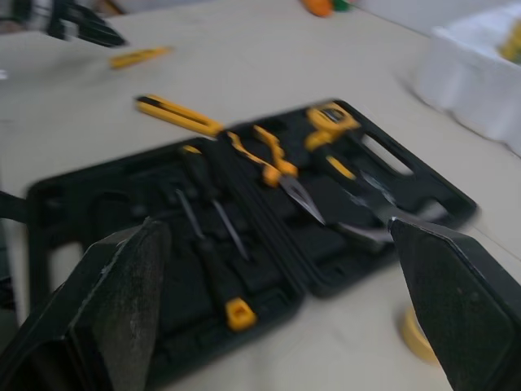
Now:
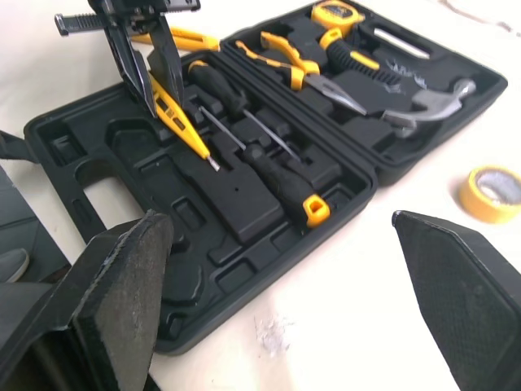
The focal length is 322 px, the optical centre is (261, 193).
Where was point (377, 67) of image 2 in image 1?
[351, 176]
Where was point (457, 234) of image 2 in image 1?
on the gripper
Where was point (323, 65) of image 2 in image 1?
[304, 167]
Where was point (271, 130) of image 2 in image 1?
[231, 224]
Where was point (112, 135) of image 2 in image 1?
[96, 203]
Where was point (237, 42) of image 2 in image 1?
[228, 133]
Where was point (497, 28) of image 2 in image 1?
[499, 147]
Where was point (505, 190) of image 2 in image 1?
hidden
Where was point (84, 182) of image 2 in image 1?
[55, 244]
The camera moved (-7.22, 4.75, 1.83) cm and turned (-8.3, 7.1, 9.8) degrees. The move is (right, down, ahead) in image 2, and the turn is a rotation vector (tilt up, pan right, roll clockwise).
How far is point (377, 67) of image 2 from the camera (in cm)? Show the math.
In image 1: (351, 176)
Lens distortion: small
With the camera's turn undone = (351, 176) rotated by (8.3, -7.1, -9.8) degrees = (303, 118)
Shift in x = 303 − 377 = -74 px
Pixels from centre = 303 − 261 = 42 px
Depth = (focal length × move right − pixels from centre × move ahead) / shift = (322 × (-7.22) − 42 × 1.83) / (-74) = (-2324.84 − 76.86) / (-74) = -2401.7 / (-74) = 32.5 cm
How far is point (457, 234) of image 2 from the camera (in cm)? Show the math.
In image 1: it moves with the camera, so can't triangulate
Depth ≈ 7.1 cm
